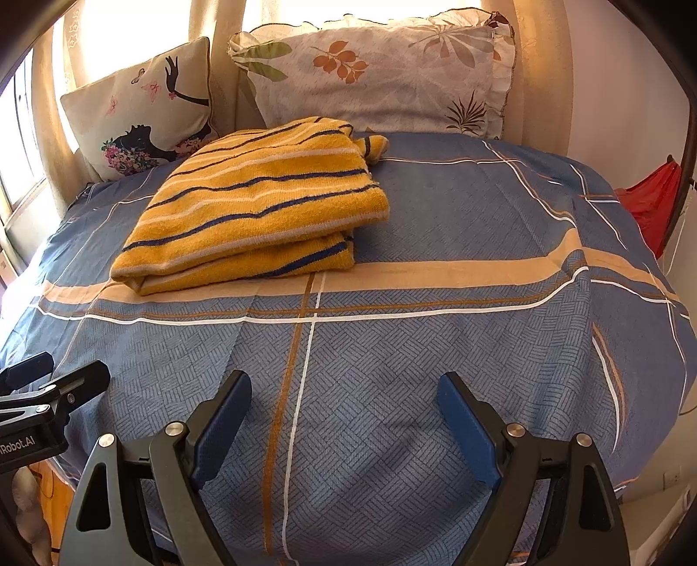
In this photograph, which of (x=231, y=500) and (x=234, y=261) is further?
(x=234, y=261)

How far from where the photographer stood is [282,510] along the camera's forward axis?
0.083 m

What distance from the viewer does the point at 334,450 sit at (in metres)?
0.099

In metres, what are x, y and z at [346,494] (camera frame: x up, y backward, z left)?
(-0.078, -0.087, -0.001)

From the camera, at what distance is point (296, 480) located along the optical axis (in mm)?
91

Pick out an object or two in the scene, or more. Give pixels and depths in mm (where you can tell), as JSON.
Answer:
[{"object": "sheet", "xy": [436, 218], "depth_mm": 211}, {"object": "red bag", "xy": [654, 205]}]

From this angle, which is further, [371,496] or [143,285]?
[143,285]

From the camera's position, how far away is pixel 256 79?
0.319 metres

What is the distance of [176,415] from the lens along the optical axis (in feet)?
0.337

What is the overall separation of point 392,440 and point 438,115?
48.0cm

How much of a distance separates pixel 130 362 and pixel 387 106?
470 mm

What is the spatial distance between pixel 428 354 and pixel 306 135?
192 mm

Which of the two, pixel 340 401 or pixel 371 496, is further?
pixel 340 401

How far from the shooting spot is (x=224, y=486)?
8.7 cm

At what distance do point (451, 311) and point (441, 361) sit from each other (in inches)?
1.37

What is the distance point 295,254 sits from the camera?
165 millimetres

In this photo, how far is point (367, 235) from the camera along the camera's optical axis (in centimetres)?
19.8

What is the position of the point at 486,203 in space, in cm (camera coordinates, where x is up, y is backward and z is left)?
(9.4, -22.4, -13.9)
